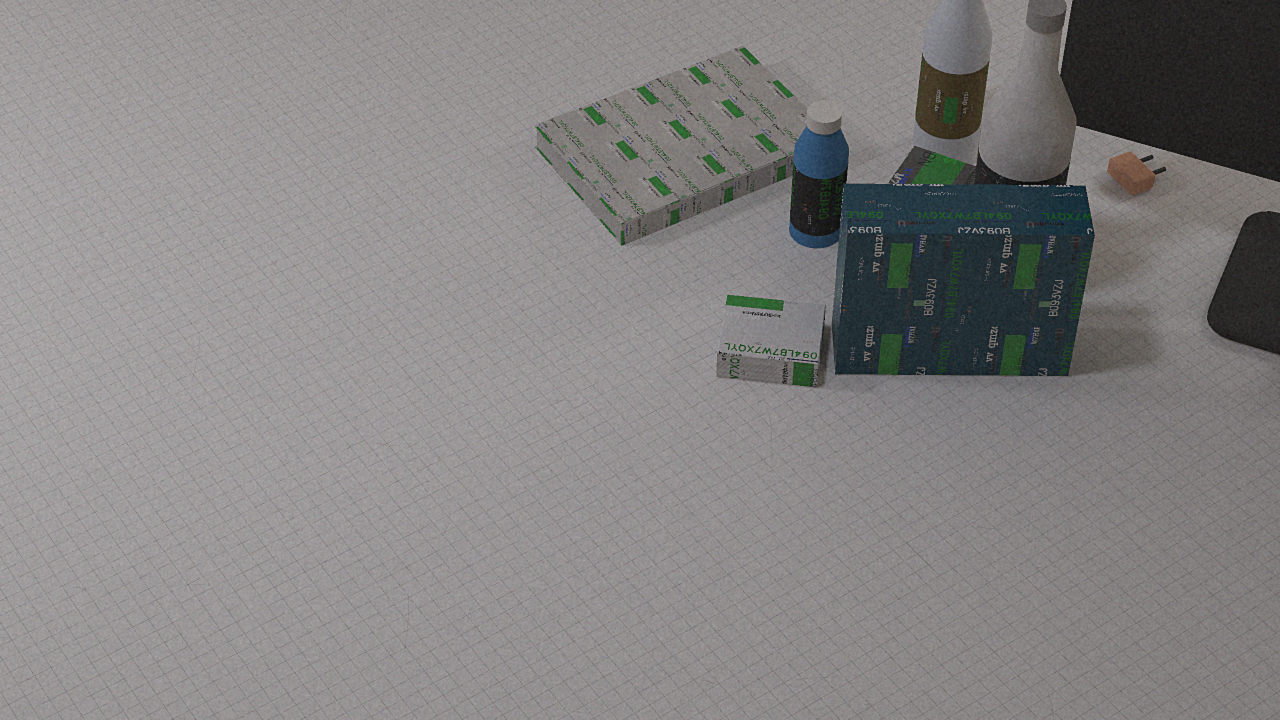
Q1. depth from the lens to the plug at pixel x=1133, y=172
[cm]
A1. 216

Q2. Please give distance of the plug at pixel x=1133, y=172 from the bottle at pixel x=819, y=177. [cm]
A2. 31

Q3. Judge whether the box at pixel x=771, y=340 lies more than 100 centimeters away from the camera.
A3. yep

